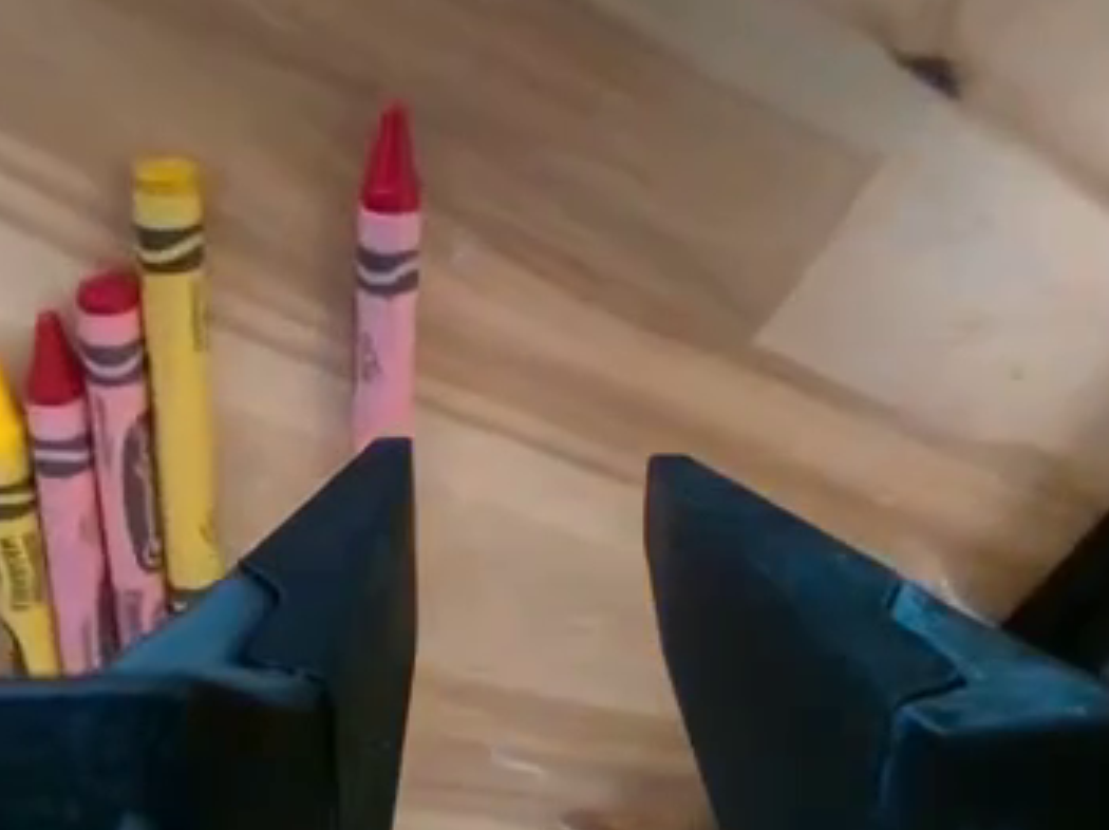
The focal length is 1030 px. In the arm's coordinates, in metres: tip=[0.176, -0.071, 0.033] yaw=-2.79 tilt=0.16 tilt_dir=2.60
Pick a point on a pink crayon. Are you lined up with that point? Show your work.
Pink crayon: at (106, 299)
Spot straight below the gripper: (495, 294)
Offset right in the image ≈ -0.054 m
Offset up in the image ≈ 0.005 m
Image right, in the arm's axes = (cos(yaw), sin(yaw)) = (cos(-2.79), sin(-2.79)) = (-0.939, -0.344)
Image up, in the arm's axes = (-sin(yaw), cos(yaw)) = (0.344, -0.939)
Move = offset right * image right + offset up * image up = -0.054 * (-0.939, -0.344) + 0.005 * (0.344, -0.939) = (0.052, 0.014) m
New position = tip + move = (0.176, -0.071) + (0.052, 0.014) = (0.228, -0.057) m
Distance to move = sqrt(0.052^2 + 0.014^2) = 0.054 m
Lined up (within 0.02 m)? 0.054 >= 0.02, so no
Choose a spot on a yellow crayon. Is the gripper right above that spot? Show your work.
Yellow crayon: at (1, 460)
Spot straight below the gripper: (495, 294)
Offset right in the image ≈ -0.070 m
Offset up in the image ≈ -0.018 m
Image right, in the arm's axes = (cos(yaw), sin(yaw)) = (cos(-2.79), sin(-2.79)) = (-0.939, -0.344)
Image up, in the arm's axes = (-sin(yaw), cos(yaw)) = (0.344, -0.939)
Move = offset right * image right + offset up * image up = -0.070 * (-0.939, -0.344) + (-0.018) * (0.344, -0.939) = (0.060, 0.041) m
New position = tip + move = (0.176, -0.071) + (0.060, 0.041) = (0.236, -0.030) m
Distance to move = sqrt(0.060^2 + 0.041^2) = 0.073 m
Lined up (within 0.02 m)? 0.073 >= 0.02, so no
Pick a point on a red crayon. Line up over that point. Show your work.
Red crayon: at (55, 407)
Spot straight below the gripper: (495, 294)
Offset right in the image ≈ -0.062 m
Offset up in the image ≈ -0.009 m
Image right, in the arm's axes = (cos(yaw), sin(yaw)) = (cos(-2.79), sin(-2.79)) = (-0.939, -0.344)
Image up, in the arm's axes = (-sin(yaw), cos(yaw)) = (0.344, -0.939)
Move = offset right * image right + offset up * image up = -0.062 * (-0.939, -0.344) + (-0.009) * (0.344, -0.939) = (0.055, 0.030) m
New position = tip + move = (0.176, -0.071) + (0.055, 0.030) = (0.231, -0.041) m
Distance to move = sqrt(0.055^2 + 0.030^2) = 0.063 m
Lined up already (within 0.02 m)? 0.063 >= 0.02, so no
